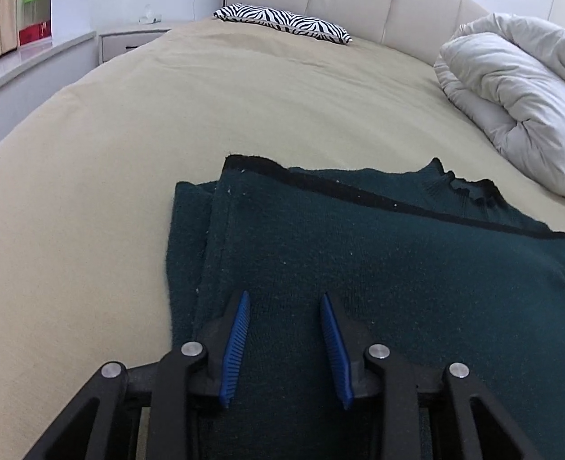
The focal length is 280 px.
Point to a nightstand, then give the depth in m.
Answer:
(128, 38), 1.022 m

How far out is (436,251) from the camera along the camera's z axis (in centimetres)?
16.4

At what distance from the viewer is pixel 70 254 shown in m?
0.119

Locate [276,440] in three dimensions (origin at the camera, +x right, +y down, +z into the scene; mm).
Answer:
(-2, 85, 88)

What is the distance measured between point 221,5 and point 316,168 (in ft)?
5.340

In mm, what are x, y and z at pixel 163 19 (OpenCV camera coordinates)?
(-727, -1279, 1201)

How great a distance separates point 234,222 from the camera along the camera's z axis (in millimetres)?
143

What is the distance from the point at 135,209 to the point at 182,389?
0.402 ft

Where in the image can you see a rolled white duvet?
[528,104]

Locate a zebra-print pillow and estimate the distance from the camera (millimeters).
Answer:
[282, 21], 900 millimeters

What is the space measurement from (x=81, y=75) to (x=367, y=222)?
1593mm

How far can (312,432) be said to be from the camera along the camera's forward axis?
9.2cm

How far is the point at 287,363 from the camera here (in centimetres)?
10.7

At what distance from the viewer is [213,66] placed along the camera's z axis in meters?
0.362

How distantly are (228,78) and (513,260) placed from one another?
1.304 feet

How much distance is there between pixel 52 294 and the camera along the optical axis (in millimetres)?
102

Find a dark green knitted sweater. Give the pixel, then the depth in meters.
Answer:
(371,257), 0.149 meters

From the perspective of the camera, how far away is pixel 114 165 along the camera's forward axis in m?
0.174

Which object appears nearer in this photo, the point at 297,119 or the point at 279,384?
the point at 279,384

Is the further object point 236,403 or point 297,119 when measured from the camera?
point 297,119

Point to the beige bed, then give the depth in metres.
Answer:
(102, 150), 0.184 metres

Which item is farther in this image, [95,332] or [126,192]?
[126,192]
